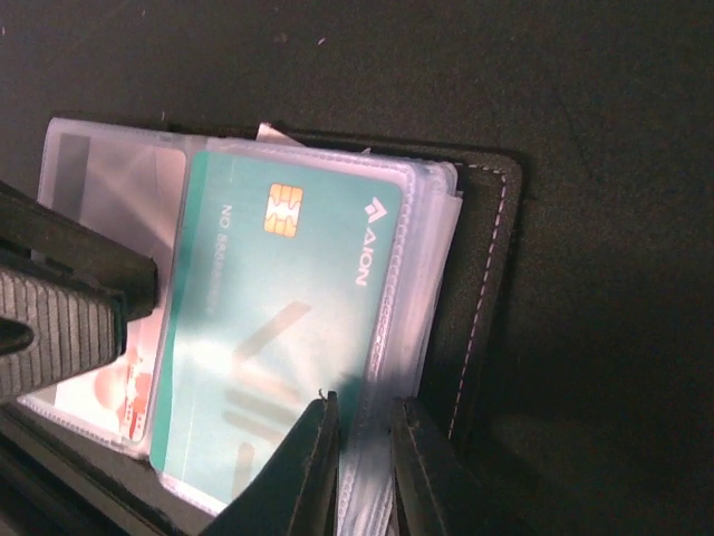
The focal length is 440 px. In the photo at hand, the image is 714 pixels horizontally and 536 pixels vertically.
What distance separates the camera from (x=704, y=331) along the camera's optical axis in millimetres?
79

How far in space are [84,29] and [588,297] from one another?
6.97 inches

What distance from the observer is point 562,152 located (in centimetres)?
8.8

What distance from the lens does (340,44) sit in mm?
109

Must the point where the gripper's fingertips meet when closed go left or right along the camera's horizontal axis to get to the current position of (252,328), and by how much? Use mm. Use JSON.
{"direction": "left", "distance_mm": 26}

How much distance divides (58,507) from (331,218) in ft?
0.51

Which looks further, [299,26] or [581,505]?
[299,26]

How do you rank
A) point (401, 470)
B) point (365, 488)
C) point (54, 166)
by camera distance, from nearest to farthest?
point (401, 470)
point (365, 488)
point (54, 166)

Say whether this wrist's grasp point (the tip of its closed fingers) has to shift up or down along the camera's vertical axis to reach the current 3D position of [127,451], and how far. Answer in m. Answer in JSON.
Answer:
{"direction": "down", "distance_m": 0.020}

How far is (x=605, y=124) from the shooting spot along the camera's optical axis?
0.280 feet

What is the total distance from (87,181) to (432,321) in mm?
114

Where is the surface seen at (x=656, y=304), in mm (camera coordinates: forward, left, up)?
(82, -58, -7)

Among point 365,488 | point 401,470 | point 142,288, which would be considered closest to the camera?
point 401,470

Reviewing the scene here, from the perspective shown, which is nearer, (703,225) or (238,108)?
(703,225)

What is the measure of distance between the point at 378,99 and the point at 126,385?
10.5 cm

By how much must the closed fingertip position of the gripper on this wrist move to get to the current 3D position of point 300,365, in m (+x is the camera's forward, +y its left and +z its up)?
(0.004, 0.015, 0.011)

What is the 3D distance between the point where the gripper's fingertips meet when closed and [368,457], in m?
0.008

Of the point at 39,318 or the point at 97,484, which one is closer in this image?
the point at 39,318

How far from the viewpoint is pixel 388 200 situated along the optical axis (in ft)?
0.30

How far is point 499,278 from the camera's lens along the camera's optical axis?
0.09 m

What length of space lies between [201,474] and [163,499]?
0.04 meters

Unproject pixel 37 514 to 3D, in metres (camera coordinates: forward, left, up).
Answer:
(0.162, 0.118, -0.091)

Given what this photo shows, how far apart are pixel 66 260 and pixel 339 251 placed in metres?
0.07

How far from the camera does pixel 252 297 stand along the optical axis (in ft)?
0.34

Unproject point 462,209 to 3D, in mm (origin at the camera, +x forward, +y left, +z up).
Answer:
(96, -24, 13)

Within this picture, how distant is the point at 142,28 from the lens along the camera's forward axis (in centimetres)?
13.8

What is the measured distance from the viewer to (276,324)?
10.1 centimetres
